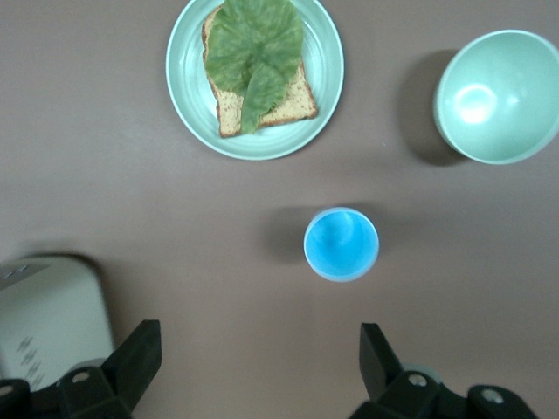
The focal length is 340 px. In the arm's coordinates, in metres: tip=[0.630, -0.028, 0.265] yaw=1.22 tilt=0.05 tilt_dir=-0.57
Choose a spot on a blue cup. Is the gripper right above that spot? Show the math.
Blue cup: at (341, 244)
Spot straight below the gripper: (276, 232)
Error right in the picture ≈ 0.081 m
Error up in the picture ≈ -0.018 m
Picture right, in the arm's axes = (cos(yaw), sin(yaw)) = (cos(1.22), sin(1.22)) = (0.344, 0.939)
Picture up, in the arm's axes = (-sin(yaw), cos(yaw)) = (-0.939, 0.344)
Move = error right × picture right + error up × picture up = 0.081 × (0.344, 0.939) + (-0.018) × (-0.939, 0.344) = (0.045, 0.070) m
New position = tip + move = (0.630, -0.028) + (0.045, 0.070) = (0.675, 0.042) m
Distance to move = √(0.045² + 0.070²) = 0.083 m
Lined up (within 0.02 m)? 0.083 ≥ 0.02, so no
